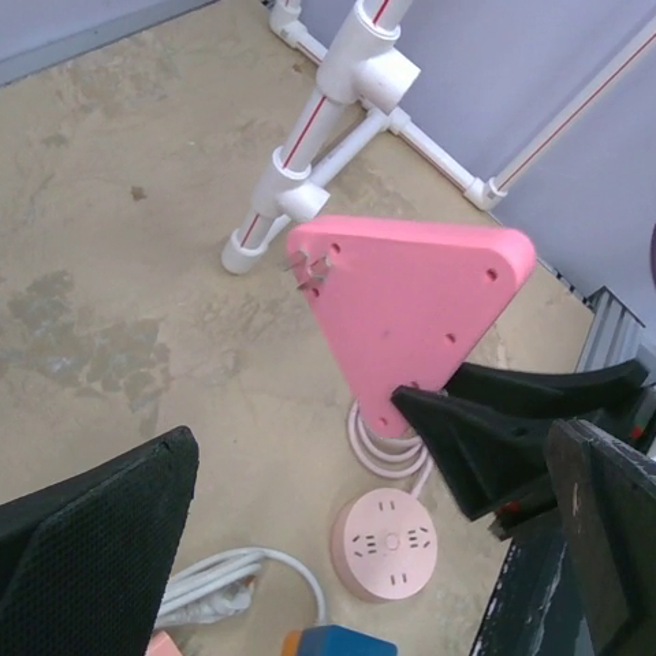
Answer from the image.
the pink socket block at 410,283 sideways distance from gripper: 0.7 centimetres right
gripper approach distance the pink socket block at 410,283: 13.3 centimetres
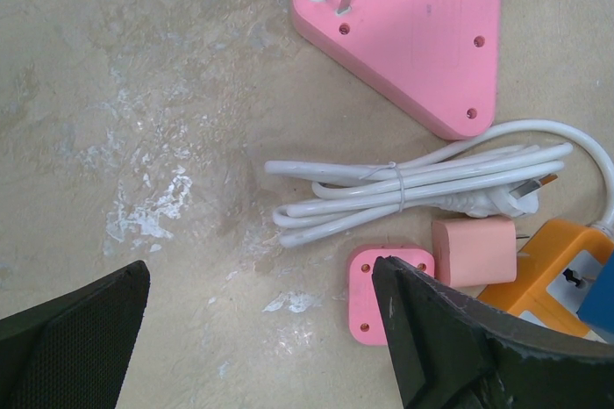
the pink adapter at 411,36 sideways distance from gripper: 7.8 centimetres right
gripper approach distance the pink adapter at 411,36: 12.8 centimetres
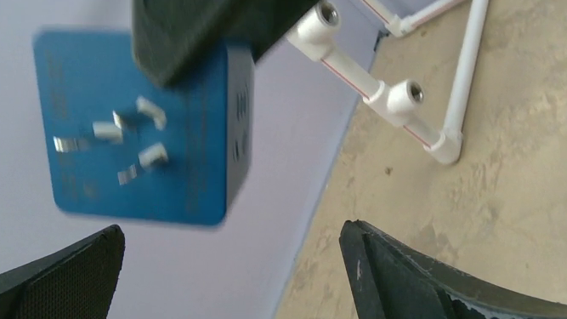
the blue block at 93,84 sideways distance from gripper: 4.0 centimetres left
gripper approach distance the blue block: 0.9 centimetres
